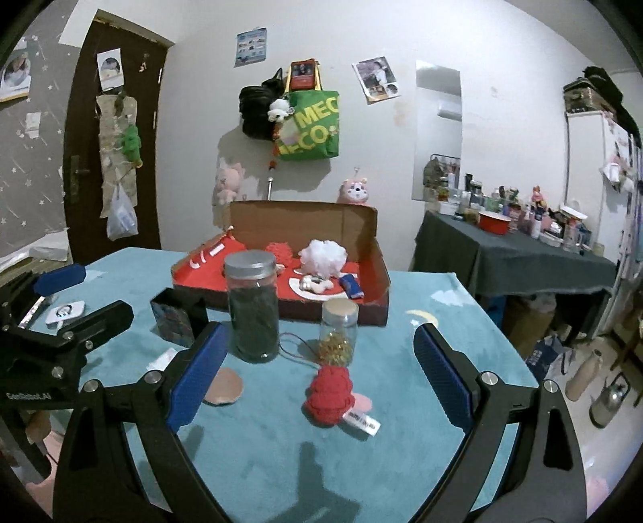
camera proximity the red knitted toy near column 330, row 392 vs the spot at pixel column 263, row 220 ... the red knitted toy near column 330, row 392
white puff (x, y) ... column 324, row 254
cluttered side table position in the image ... column 515, row 246
